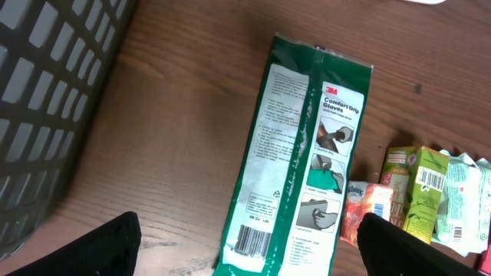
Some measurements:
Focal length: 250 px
Turn this picture upside down. Is the orange packet at (369, 196) then on the left or right of the green packet at (284, 219)?
left

If the image is split into two equal columns numbered 0 and 1 from the right, which holds the orange packet at (369, 196), column 1 or column 0?
column 0

